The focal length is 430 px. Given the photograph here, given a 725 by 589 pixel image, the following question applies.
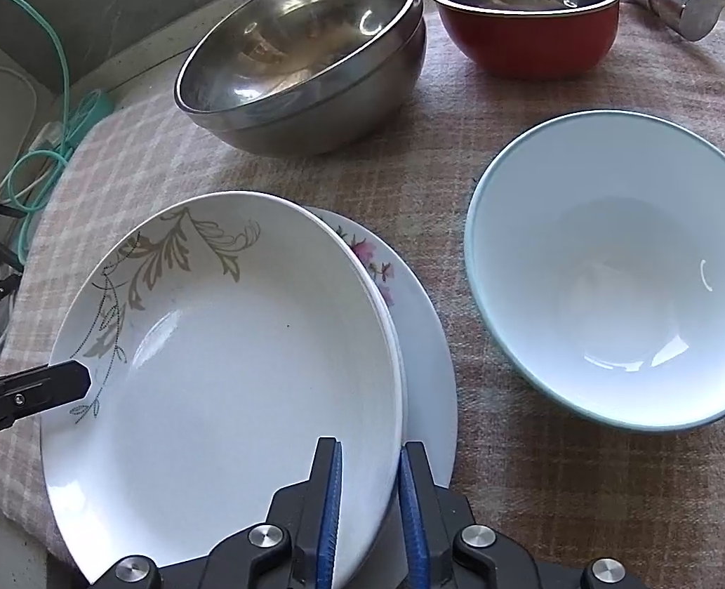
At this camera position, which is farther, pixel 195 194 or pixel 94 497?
pixel 195 194

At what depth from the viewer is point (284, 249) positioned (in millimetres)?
168

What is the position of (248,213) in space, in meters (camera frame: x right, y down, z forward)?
(-0.047, -0.034, 0.172)

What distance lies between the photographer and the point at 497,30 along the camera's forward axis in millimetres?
175

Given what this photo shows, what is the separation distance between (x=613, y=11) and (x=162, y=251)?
25.4cm

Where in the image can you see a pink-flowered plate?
[372,257]

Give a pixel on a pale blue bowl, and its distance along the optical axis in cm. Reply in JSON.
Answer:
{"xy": [628, 270], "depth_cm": 13.9}

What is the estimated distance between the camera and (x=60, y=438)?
0.549 feet

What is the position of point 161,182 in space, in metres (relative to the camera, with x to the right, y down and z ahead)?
(-0.153, -0.089, 0.299)

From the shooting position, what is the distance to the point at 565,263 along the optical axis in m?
0.14

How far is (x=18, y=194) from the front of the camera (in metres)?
0.44

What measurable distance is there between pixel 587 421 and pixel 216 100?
25.1 centimetres

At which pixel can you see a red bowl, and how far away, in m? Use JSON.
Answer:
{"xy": [529, 40], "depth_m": 0.173}

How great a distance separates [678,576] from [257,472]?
0.17 m

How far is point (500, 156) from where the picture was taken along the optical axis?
136mm

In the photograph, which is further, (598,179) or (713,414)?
(598,179)

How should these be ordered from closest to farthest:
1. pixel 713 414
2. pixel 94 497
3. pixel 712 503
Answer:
1. pixel 713 414
2. pixel 712 503
3. pixel 94 497

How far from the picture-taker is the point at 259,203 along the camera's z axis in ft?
0.55

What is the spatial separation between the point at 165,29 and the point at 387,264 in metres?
0.52

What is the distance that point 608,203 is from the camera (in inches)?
5.55
